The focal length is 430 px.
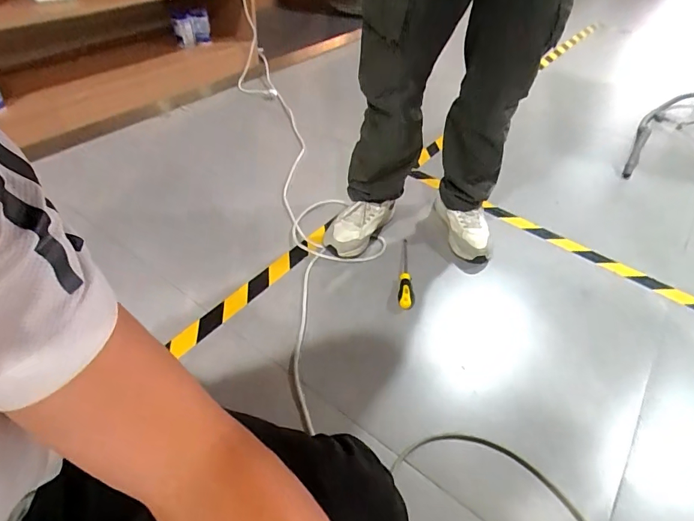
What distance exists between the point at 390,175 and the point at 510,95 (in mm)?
303

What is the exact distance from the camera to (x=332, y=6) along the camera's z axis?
6.377 ft

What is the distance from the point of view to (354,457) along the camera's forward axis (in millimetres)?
318

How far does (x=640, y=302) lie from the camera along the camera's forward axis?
1.018m

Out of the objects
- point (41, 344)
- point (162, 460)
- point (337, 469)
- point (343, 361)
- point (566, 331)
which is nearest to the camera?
point (41, 344)

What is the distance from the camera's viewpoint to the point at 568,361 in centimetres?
94.4

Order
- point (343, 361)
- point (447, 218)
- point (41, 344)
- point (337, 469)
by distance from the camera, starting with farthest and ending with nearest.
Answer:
1. point (447, 218)
2. point (343, 361)
3. point (337, 469)
4. point (41, 344)

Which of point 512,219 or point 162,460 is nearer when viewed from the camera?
point 162,460

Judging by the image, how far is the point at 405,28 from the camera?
2.451 feet

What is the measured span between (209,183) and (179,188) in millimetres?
86

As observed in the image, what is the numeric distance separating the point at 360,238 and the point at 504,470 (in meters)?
0.571

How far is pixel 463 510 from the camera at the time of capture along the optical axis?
2.295 feet

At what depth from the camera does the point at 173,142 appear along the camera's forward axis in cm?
142.5

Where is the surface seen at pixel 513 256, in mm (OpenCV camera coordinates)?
(425, -10, 1105)

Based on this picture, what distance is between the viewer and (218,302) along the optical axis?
979mm

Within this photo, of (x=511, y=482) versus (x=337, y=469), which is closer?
(x=337, y=469)

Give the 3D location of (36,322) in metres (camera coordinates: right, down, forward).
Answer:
(-0.128, 0.025, 0.178)

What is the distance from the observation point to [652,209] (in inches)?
51.92

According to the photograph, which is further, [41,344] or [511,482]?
[511,482]

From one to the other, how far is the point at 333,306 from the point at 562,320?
524 millimetres

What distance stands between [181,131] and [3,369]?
1.446 m

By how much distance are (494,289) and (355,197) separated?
40.8 cm

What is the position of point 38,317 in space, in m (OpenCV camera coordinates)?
(-0.127, 0.024, 0.179)
